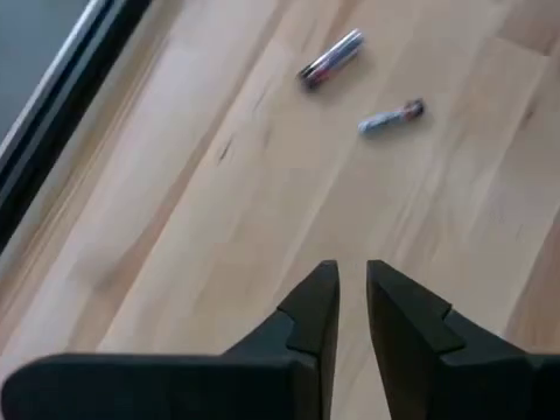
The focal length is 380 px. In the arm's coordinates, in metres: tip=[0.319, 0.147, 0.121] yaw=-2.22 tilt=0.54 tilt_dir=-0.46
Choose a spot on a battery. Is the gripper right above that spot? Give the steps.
Battery: pixel (317, 71)
Spot straight below the gripper: (362, 280)
Gap right in the picture ≈ -0.026 m
Gap up in the picture ≈ 0.137 m
Picture right, in the arm's axes = (cos(yaw), sin(yaw)) = (cos(-2.22), sin(-2.22)) = (-0.605, -0.797)
Picture up, in the arm's axes = (-sin(yaw), cos(yaw)) = (0.797, -0.605)
Move = gap right × picture right + gap up × picture up = -0.026 × (-0.605, -0.797) + 0.137 × (0.797, -0.605) = (0.125, -0.062) m
Target = tip + move = (0.319, 0.147) + (0.125, -0.062) = (0.444, 0.085) m
Length of the move = √(0.125² + (-0.062)²) = 0.140 m
Lined up (within 0.02 m)? 0.140 ≥ 0.02, so no
